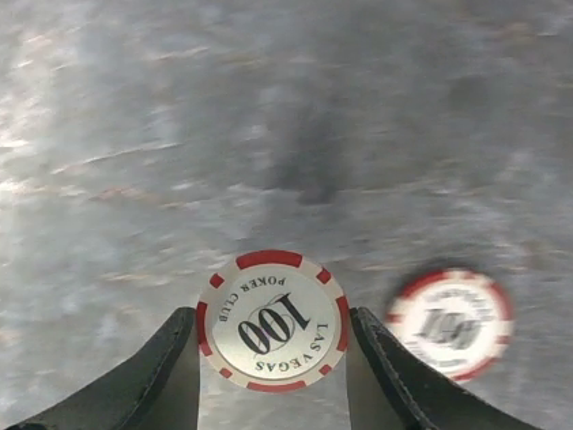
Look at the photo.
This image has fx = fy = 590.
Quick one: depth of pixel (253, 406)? That's 196 millimetres.
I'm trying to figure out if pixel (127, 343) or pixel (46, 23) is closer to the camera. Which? Pixel (46, 23).
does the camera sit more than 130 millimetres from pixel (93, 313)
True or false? true
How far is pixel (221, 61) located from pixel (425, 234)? The distance is about 81 millimetres.
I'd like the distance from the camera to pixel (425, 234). Roughly 185 millimetres.
